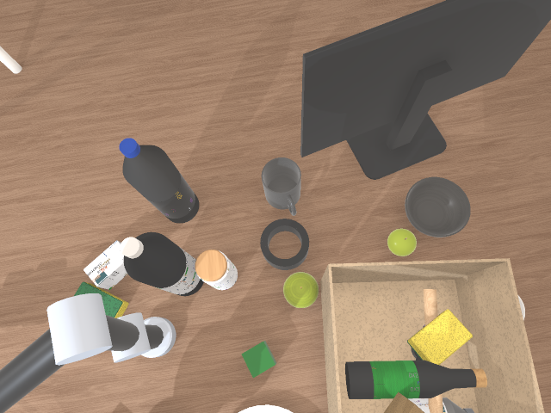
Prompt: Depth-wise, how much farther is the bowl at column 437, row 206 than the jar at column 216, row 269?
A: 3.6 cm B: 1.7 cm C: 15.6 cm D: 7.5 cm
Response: C: 15.6 cm

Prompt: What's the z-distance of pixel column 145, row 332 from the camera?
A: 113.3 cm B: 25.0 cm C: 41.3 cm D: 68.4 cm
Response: D: 68.4 cm

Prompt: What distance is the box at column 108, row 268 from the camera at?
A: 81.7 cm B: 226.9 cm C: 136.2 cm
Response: A: 81.7 cm

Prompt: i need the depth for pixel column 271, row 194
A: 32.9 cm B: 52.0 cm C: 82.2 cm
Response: C: 82.2 cm

